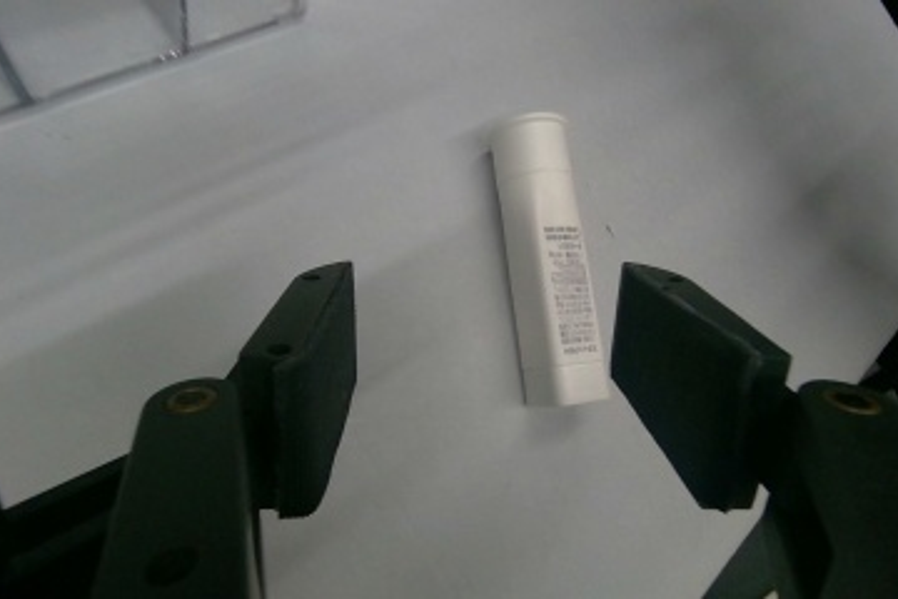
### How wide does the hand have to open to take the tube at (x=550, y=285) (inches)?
approx. 1.0 in

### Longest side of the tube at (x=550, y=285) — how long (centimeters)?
approx. 9.5 cm

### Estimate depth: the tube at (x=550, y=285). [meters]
approx. 0.170 m

